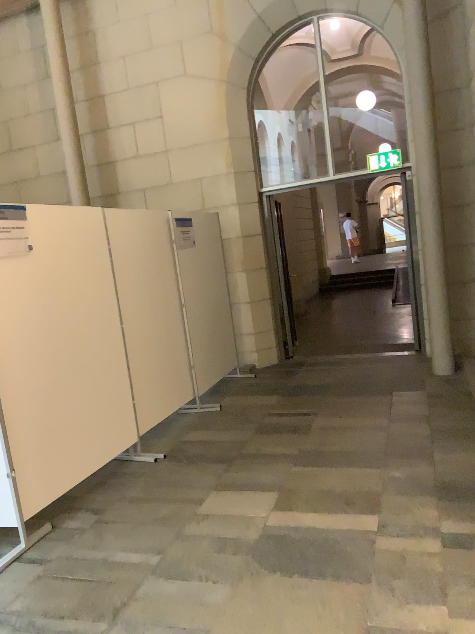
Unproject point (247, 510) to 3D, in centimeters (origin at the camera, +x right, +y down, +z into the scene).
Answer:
(5, 113, 305)

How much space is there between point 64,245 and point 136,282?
2.86 feet

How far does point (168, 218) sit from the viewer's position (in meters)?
4.76

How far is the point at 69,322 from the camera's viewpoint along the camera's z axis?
3436mm

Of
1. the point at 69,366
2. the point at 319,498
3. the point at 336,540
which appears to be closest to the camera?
the point at 336,540

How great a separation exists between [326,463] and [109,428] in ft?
5.09

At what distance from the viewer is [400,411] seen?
4.36 m

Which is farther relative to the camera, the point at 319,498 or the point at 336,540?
the point at 319,498

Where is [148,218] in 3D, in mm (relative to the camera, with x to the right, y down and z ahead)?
(-768, -828, 4492)

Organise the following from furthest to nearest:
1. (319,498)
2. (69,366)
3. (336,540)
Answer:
1. (69,366)
2. (319,498)
3. (336,540)

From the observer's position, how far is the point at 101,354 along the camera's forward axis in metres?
3.74

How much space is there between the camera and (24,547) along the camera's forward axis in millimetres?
2936

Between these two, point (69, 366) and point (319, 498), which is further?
point (69, 366)

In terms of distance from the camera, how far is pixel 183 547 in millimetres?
2746

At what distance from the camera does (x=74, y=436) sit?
342 centimetres

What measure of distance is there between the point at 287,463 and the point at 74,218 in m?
2.22

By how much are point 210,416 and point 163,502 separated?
63.6 inches

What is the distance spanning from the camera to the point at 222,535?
2816mm

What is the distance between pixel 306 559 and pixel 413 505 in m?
0.75

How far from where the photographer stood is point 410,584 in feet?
7.36

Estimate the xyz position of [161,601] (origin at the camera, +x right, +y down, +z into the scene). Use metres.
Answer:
(-0.34, 1.27, 2.33)

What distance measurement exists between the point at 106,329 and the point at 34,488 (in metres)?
1.19
